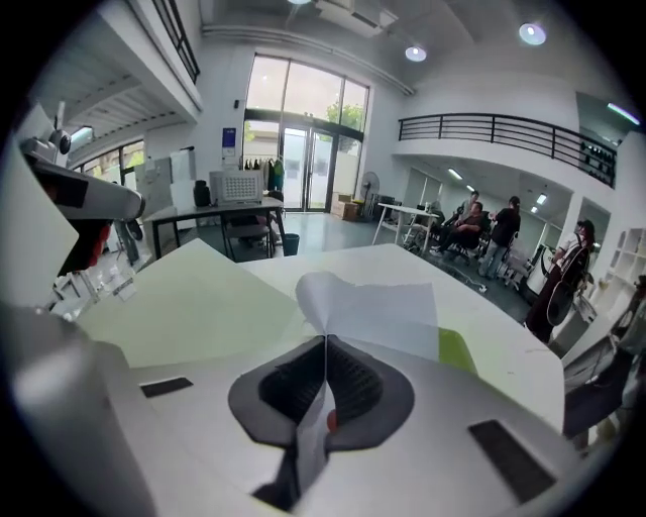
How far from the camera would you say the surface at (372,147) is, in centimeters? ~482.6 centimeters.
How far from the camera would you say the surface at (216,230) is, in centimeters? ~328.7 centimeters.
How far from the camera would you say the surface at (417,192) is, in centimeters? ~684.0 centimeters.
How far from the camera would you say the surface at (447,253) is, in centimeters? ~343.7 centimeters.
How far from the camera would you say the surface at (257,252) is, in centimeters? ~233.2 centimeters.
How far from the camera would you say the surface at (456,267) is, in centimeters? ~276.6 centimeters.
